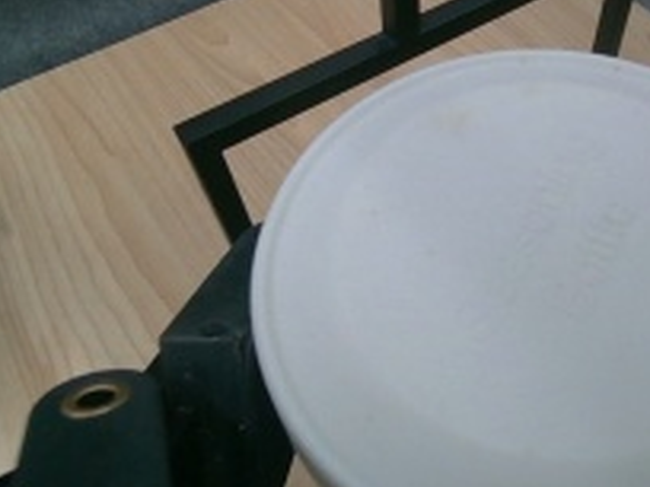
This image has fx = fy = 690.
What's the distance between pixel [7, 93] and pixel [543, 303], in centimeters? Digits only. 45.2
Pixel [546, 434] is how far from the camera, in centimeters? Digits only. 6.2
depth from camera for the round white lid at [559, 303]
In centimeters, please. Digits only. 6.9
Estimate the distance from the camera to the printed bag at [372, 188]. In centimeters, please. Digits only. No printed bag in view.
